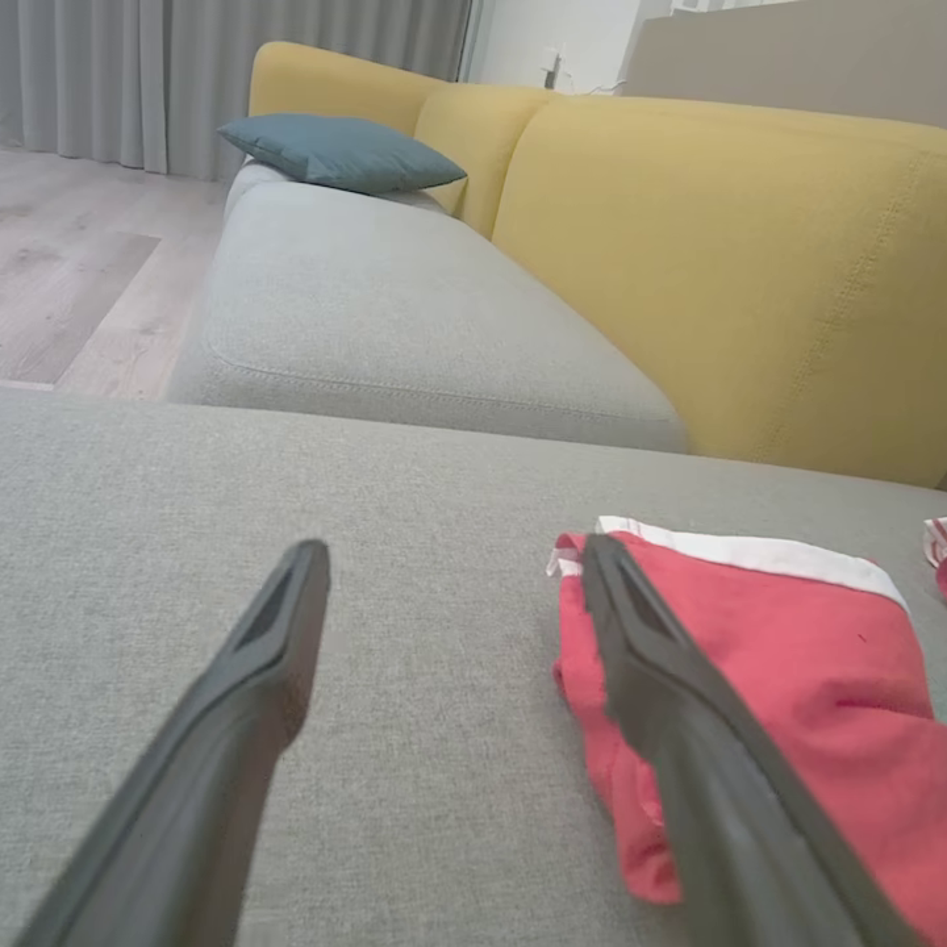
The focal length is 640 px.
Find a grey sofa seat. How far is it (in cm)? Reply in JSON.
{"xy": [372, 320], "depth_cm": 68.8}
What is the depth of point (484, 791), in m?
0.216
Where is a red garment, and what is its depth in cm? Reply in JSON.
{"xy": [787, 607], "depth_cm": 24.7}
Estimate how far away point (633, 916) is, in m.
0.194
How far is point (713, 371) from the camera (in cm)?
76.5
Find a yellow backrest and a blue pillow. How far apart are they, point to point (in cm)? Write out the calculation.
Yellow backrest: at (810, 258), depth ≈ 64.8 cm
Blue pillow: at (342, 153), depth ≈ 153.4 cm
Difference in the image plane ≈ 86.2 cm
Depth difference = 153.4 − 64.8 = 88.6 cm
Distance = √(difference in the image plane² + depth difference²) = √(86.2² + 88.6²) = 123.6 cm
